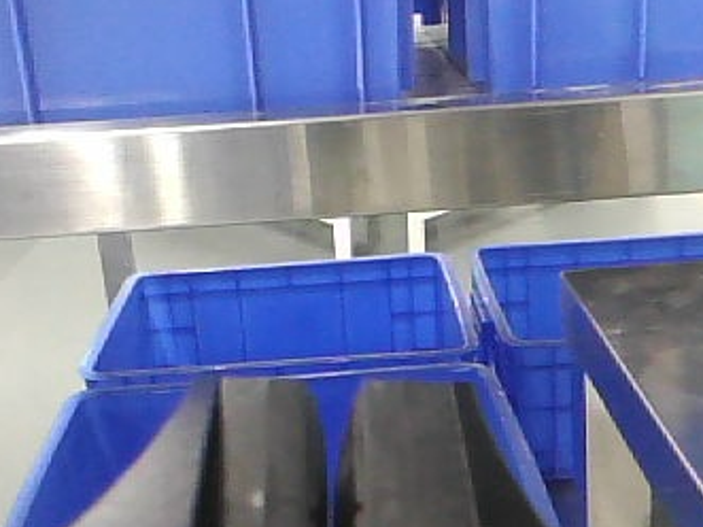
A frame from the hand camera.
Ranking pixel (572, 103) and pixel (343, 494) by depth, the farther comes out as pixel (572, 103).
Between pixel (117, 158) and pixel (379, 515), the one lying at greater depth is pixel (117, 158).
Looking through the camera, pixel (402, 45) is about 63.2 cm away.
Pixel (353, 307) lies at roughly 140.7 cm from the camera.
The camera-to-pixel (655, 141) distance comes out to 59.2 cm.
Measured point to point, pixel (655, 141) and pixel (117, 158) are 30.0 cm apart.
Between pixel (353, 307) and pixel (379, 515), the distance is 131.4 cm.
